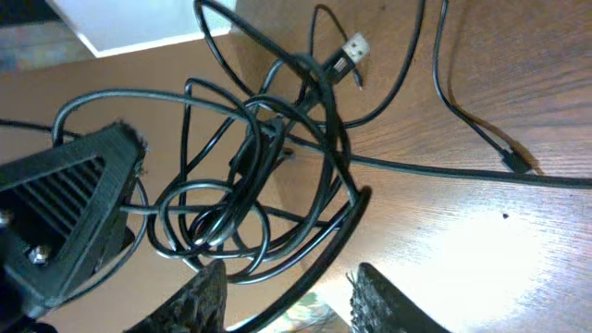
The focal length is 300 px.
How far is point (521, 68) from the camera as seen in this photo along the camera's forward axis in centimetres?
19.0

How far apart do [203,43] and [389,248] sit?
784mm

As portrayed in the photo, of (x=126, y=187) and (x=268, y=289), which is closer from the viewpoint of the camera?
(x=126, y=187)

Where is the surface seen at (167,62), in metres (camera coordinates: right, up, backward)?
(-0.361, 0.297, -0.860)

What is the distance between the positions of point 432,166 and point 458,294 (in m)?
0.139

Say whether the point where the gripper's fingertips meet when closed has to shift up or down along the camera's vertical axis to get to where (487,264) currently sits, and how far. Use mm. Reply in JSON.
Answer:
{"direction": "down", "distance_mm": 51}

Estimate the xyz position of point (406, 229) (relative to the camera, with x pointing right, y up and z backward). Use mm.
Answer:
(136, -77, -359)

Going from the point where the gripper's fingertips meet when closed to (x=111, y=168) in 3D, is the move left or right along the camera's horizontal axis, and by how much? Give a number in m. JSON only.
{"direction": "left", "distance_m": 0.079}

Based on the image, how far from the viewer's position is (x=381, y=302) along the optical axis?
0.223 feet

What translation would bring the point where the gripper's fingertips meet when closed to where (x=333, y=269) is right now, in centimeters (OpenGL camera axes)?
(8.8, -19.2, -55.9)

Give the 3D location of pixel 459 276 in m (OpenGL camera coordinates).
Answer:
(0.166, -0.111, -0.298)

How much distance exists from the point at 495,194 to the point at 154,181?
82.0cm

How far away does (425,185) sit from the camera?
0.998 feet

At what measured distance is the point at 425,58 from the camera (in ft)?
0.846

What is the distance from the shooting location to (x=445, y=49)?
0.237 m

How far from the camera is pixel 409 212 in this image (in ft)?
1.123

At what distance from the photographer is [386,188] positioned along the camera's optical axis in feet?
1.221

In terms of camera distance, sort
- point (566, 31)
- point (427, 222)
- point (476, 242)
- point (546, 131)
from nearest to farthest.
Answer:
point (566, 31), point (546, 131), point (476, 242), point (427, 222)

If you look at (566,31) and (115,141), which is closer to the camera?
(115,141)

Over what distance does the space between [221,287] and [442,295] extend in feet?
1.067

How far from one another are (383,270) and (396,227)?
102 mm

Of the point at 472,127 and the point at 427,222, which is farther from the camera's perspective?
the point at 427,222

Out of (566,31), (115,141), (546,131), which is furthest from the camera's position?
(546,131)

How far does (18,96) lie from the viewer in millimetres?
756

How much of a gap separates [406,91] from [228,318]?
2.784 feet

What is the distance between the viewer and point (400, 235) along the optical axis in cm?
37.5

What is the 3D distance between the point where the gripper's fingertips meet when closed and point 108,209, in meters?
0.091
